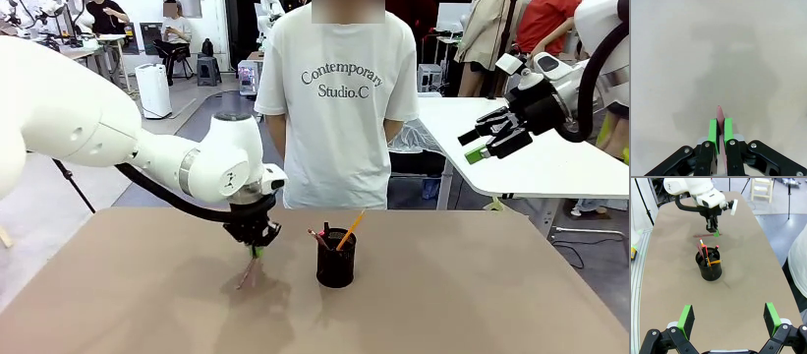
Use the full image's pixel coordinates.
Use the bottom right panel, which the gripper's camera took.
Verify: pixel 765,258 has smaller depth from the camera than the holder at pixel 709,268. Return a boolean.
false
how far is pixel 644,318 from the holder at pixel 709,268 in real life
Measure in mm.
approximately 322 mm
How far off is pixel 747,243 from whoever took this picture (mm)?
approximately 594 mm
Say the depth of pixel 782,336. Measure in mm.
approximately 78 mm
